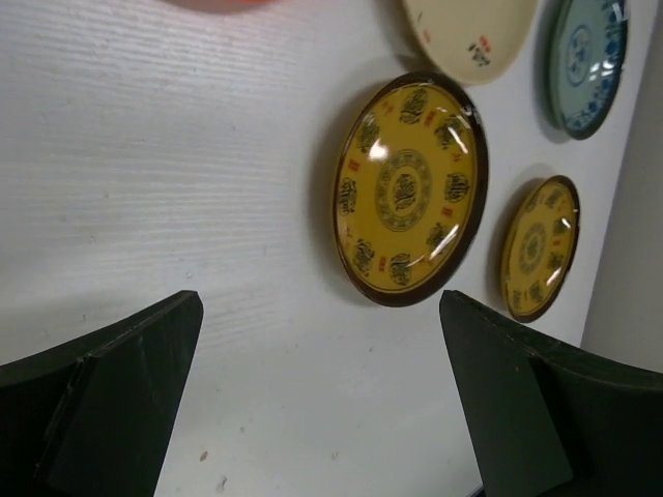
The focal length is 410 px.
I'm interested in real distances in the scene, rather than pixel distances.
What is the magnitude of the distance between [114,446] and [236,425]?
150 millimetres

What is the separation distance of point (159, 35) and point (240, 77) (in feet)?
0.123

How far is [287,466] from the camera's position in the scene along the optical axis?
267 mm

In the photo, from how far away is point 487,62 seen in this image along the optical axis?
285 mm

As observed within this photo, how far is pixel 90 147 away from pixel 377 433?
280 millimetres

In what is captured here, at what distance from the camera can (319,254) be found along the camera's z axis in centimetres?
24.1

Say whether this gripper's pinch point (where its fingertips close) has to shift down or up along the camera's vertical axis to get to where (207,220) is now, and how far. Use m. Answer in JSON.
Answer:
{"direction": "up", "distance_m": 0.033}

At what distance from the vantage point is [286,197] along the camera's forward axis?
0.713ft

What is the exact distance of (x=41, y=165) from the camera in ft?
0.487

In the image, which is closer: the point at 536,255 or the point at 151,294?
the point at 151,294

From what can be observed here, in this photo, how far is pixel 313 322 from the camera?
0.251 m

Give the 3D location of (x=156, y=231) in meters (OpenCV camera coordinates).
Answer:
(-0.079, -0.010, 0.180)

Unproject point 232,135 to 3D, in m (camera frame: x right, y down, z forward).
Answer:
(-0.048, -0.056, 0.191)

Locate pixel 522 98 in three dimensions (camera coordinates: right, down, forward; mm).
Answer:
(159, -131, 339)

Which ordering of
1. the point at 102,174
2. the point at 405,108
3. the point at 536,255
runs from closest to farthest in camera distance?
the point at 102,174
the point at 405,108
the point at 536,255

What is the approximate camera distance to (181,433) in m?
0.212

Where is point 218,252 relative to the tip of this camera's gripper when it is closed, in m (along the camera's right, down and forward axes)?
(-0.052, -0.017, 0.051)

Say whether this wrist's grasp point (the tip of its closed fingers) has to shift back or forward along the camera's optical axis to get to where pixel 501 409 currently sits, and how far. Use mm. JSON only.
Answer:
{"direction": "back", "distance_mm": 52}

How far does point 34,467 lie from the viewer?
7.0cm

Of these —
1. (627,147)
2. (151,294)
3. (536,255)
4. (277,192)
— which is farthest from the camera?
(627,147)

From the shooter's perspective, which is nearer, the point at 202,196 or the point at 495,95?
the point at 202,196

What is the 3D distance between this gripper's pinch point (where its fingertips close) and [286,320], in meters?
0.094

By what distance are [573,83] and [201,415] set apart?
0.422 m

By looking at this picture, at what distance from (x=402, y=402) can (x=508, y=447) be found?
0.252 meters

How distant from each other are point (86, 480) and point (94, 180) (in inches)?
4.60

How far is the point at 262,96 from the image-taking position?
0.642 ft
